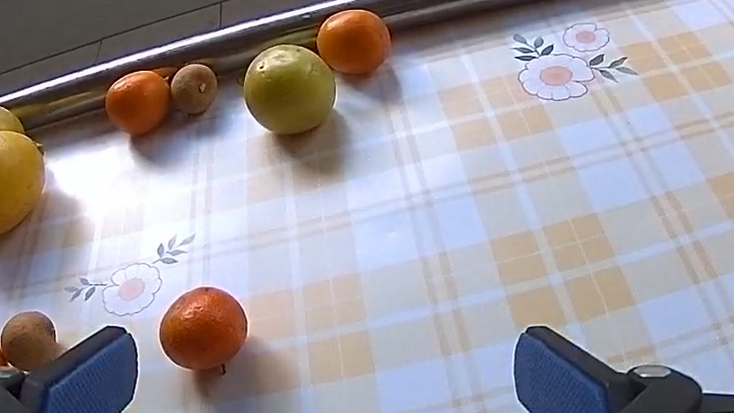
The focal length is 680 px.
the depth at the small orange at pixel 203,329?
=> It's about 0.25 m away.
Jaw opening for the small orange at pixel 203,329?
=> Somewhere near 0.03 m.
